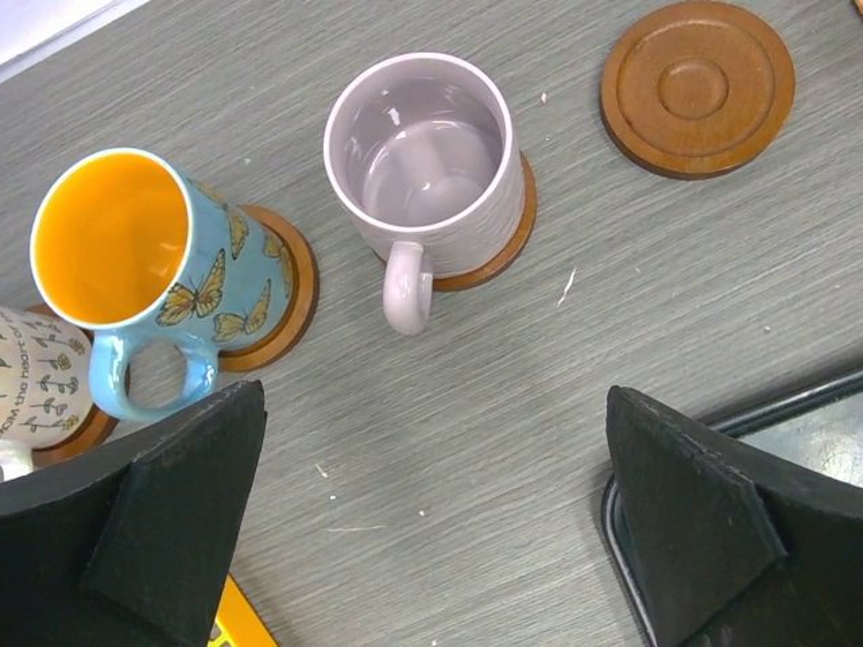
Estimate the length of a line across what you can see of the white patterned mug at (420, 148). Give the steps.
Actual size ≈ 11.8 cm
Endpoints: (384, 60), (471, 271)
Size in the image = √((471 − 384)² + (271 − 60)²) = 228 px
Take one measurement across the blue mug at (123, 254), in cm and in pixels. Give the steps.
Actual size ≈ 11.8 cm
Endpoints: (55, 183), (218, 353)
Size in the image = √((218 − 55)² + (353 − 183)²) = 236 px
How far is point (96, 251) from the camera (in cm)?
30.0
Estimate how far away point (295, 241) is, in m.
0.371
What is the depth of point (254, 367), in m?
0.366
